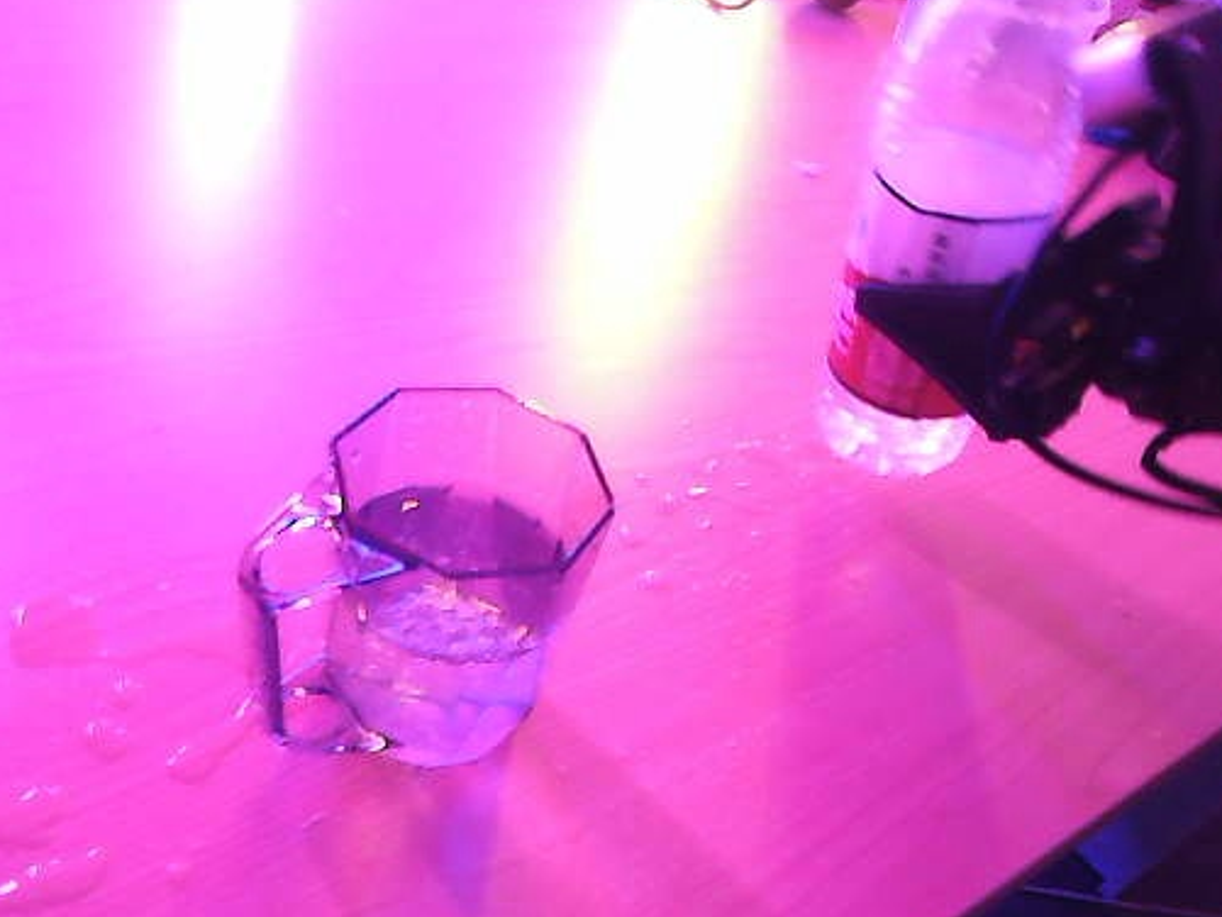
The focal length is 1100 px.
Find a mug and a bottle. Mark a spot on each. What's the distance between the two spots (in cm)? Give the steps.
Mug: pixel (410, 586), depth ≈ 29.4 cm
Bottle: pixel (974, 142), depth ≈ 38.8 cm
Offset across the image ≈ 24.0 cm
Depth offset = 38.8 - 29.4 = 9.4 cm
Total distance = √(offset across the image² + depth offset²) = √(24.0² + 9.4²) = 25.8 cm
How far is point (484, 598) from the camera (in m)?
0.302
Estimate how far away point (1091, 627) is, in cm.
47.9
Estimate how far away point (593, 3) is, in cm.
90.0
